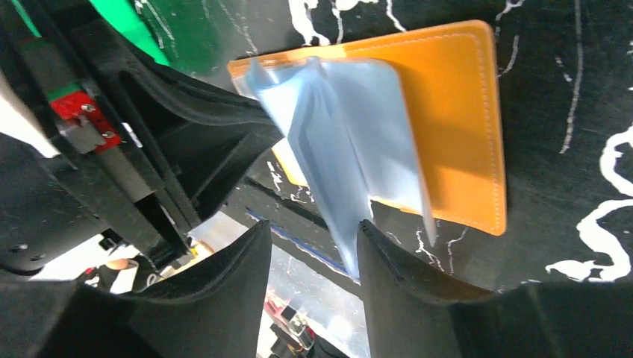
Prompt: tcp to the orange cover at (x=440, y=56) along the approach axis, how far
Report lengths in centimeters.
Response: Close to 2.9 cm.

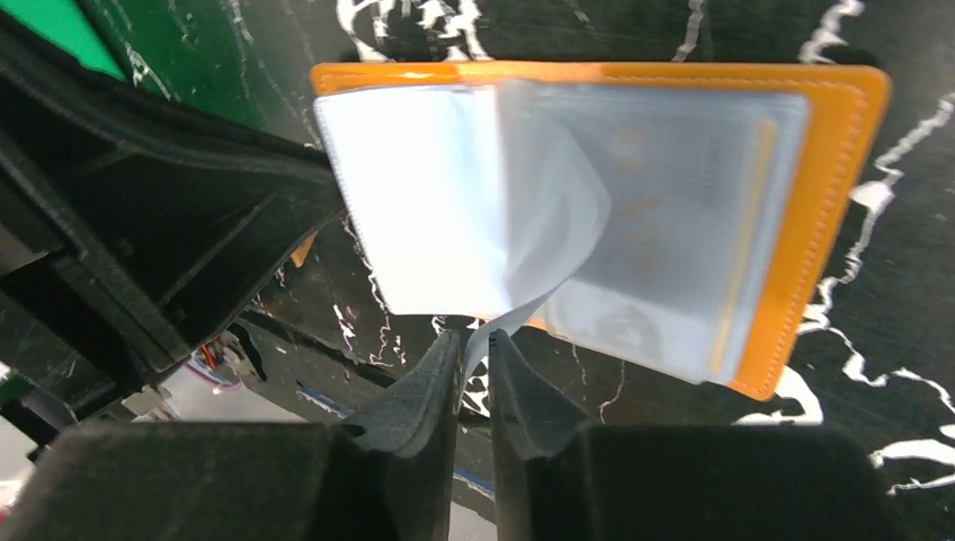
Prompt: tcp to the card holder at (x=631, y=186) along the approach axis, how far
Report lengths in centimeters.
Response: Close to 2.2 cm.

